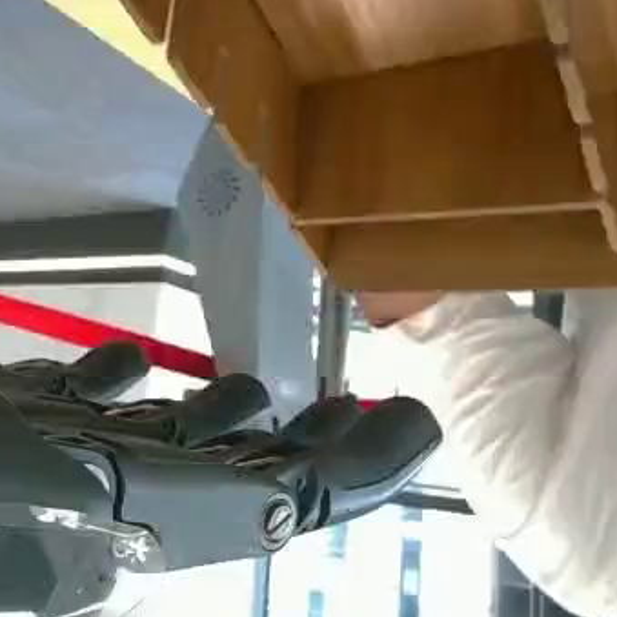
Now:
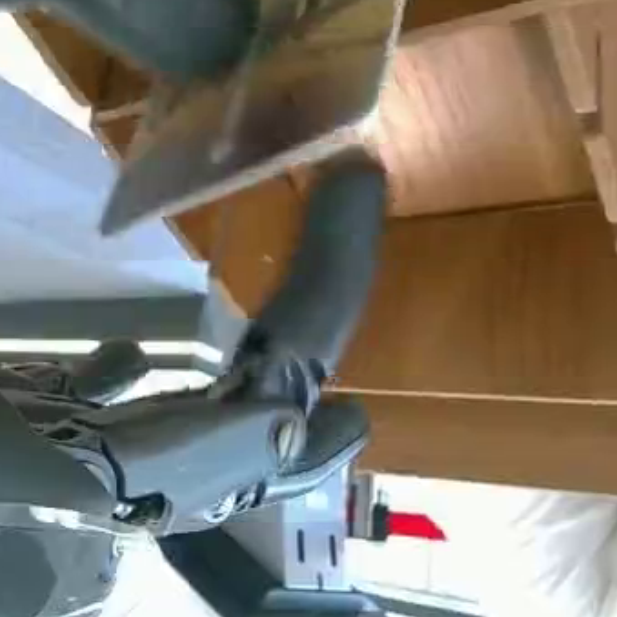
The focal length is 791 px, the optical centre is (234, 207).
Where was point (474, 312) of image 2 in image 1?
[439, 146]
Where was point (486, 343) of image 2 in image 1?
[450, 170]
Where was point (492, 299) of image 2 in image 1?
[454, 134]
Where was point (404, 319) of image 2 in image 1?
[379, 158]
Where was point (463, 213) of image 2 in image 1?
[428, 65]
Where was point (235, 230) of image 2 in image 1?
[230, 83]
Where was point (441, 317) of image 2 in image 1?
[411, 153]
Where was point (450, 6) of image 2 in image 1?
out of view
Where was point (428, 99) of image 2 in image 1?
out of view
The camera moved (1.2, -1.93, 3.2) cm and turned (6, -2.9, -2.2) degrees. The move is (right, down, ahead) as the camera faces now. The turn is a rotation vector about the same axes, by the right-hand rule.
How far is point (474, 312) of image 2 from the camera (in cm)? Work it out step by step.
Same point in image 1: (439, 146)
Lens distortion: small
Corrected for the turn = (439, 146) rotated by (-6, 2.9, 2.2) degrees = (483, 237)
Parallax in y = 237 - 312 = -75 px
Pixels from centre = 237 - 207 = 30 px
Depth = (focal length · move down - pixels from centre · move ahead) / parallax = (791 · (-1.93) - 30 · 3.2) / (-75) = (-1526.63 - 96) / (-75) = -1622.63 / (-75) = 21.6 cm
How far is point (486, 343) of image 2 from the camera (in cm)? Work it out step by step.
Same point in image 1: (450, 170)
Lens distortion: small
Corrected for the turn = (450, 170) rotated by (-6, 2.9, 2.2) degrees = (494, 262)
Parallax in y = 262 - 343 = -81 px
Pixels from centre = 262 - 207 = 55 px
Depth = (focal length · move down - pixels from centre · move ahead) / parallax = (791 · (-1.93) - 55 · 3.2) / (-81) = (-1526.63 - 176) / (-81) = -1702.63 / (-81) = 21.0 cm
